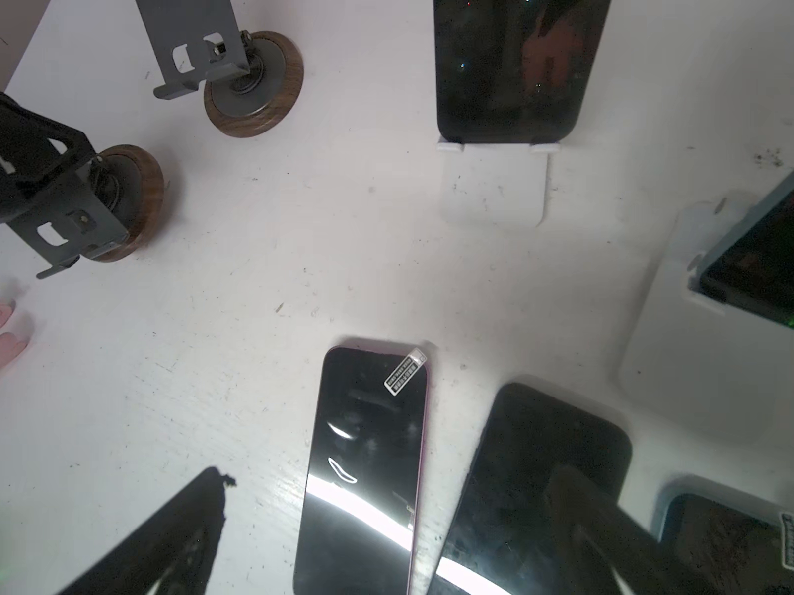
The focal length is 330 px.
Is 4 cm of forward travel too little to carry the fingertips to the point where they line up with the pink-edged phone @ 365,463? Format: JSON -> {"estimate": true}
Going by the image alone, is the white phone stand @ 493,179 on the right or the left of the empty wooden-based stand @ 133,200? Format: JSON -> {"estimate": "right"}
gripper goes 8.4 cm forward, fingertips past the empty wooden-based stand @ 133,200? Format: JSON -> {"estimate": false}
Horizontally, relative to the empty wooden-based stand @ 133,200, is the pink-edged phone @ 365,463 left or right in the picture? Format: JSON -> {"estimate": "right"}
